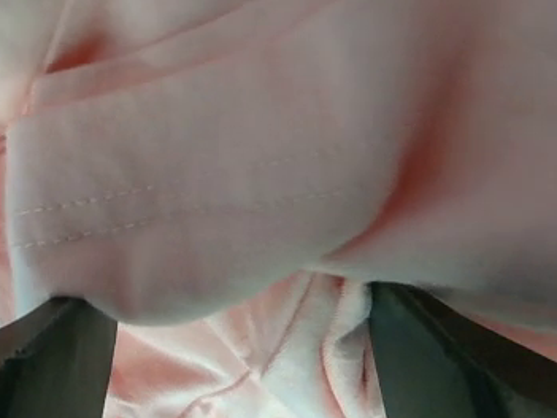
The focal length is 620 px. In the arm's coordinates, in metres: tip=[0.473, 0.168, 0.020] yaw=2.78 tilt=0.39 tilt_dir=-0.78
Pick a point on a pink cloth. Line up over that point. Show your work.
Pink cloth: pixel (202, 70)
Where the gripper would land: (241, 278)
Error right in the image ≈ -0.007 m
Error up in the image ≈ 0.055 m
Image right, in the arm's axes = (cos(yaw), sin(yaw)) = (cos(2.78), sin(2.78)) = (-0.935, 0.354)
Image up, in the arm's axes = (-sin(yaw), cos(yaw)) = (-0.354, -0.935)
Move = error right * image right + error up * image up = -0.007 * (-0.935, 0.354) + 0.055 * (-0.354, -0.935) = (-0.013, -0.054) m
Goal = tip + move = (0.473, 0.168) + (-0.013, -0.054) = (0.460, 0.114) m
Length of the move = sqrt((-0.013)^2 + (-0.054)^2) = 0.056 m
Lined up before moving (within 0.02 m)? 0.056 >= 0.02, so no
